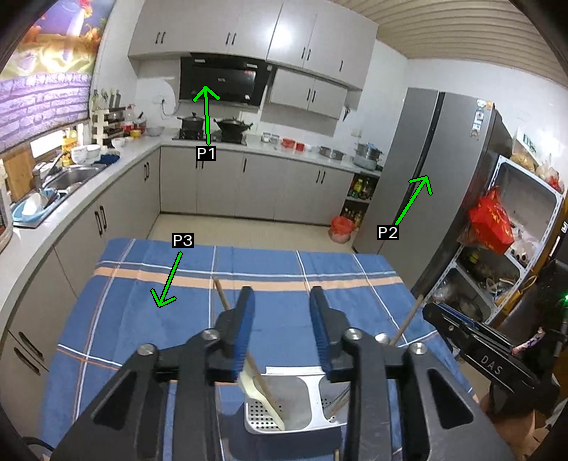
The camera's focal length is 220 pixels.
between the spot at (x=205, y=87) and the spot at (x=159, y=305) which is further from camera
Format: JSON {"answer": "spot at (x=205, y=87)"}
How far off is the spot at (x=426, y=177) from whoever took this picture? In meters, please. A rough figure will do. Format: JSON {"answer_m": 1.35}
